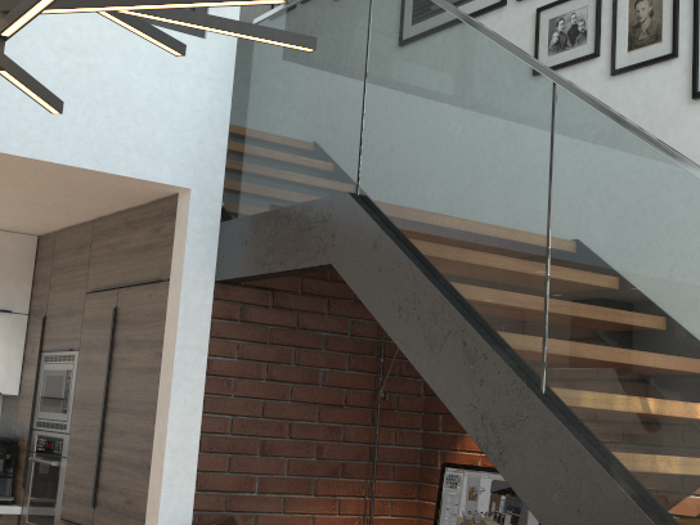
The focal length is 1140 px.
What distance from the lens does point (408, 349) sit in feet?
12.5

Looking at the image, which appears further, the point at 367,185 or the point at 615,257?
the point at 367,185

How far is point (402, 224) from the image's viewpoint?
4.02m

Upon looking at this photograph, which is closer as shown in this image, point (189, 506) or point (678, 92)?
point (678, 92)

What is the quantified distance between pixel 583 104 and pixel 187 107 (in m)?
2.27

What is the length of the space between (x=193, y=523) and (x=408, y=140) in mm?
2005

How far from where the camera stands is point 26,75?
212 cm

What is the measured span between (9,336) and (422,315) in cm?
365

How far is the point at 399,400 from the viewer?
5.60m

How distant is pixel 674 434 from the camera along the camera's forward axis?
9.51ft

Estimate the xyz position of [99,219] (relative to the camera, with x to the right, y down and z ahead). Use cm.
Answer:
(-131, -23, 598)

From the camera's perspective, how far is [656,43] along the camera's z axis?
467 centimetres

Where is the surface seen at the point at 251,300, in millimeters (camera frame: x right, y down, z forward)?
(-447, 171, 5193)

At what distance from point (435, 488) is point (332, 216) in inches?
70.6

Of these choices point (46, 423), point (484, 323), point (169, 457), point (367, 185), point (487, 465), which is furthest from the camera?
point (46, 423)

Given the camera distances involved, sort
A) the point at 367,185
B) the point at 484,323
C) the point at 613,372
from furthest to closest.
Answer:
the point at 367,185 → the point at 484,323 → the point at 613,372

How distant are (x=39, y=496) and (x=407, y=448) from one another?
2.74m

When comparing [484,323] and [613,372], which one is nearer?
[613,372]

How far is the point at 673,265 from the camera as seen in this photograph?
2.97m

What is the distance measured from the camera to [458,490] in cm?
512

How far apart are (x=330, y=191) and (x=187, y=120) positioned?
97cm

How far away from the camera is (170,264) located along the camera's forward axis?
16.9 ft

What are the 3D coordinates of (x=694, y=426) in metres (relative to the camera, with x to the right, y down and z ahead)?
(0.85, 0.41, 2.85)
